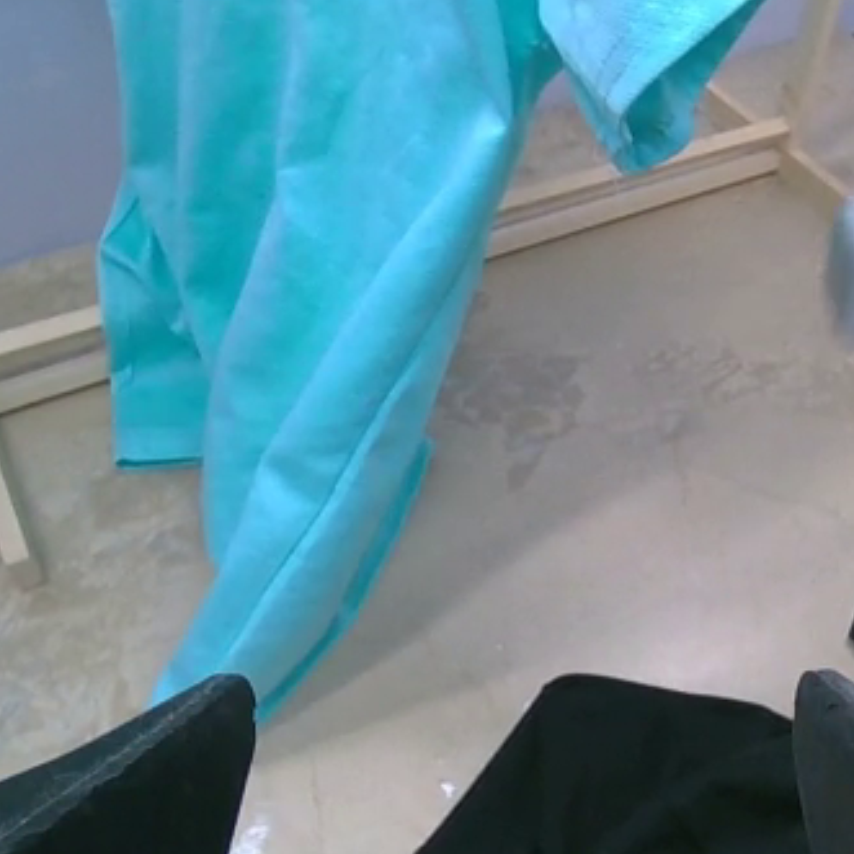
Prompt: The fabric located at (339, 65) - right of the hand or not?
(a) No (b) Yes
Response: a

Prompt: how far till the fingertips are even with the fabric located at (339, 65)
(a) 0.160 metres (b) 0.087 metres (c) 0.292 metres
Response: c

